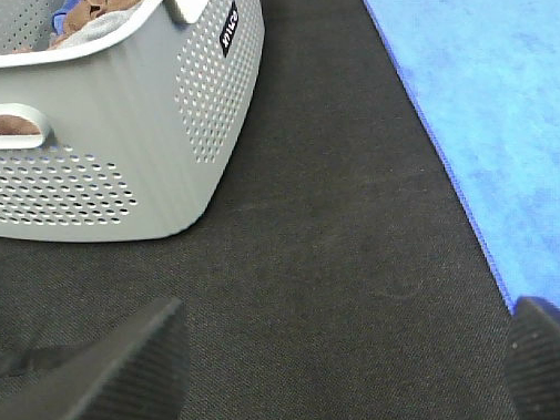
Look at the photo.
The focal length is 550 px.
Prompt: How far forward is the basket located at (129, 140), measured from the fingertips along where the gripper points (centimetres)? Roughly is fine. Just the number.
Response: 25

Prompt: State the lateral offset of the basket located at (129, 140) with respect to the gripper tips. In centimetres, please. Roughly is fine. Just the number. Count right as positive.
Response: -14

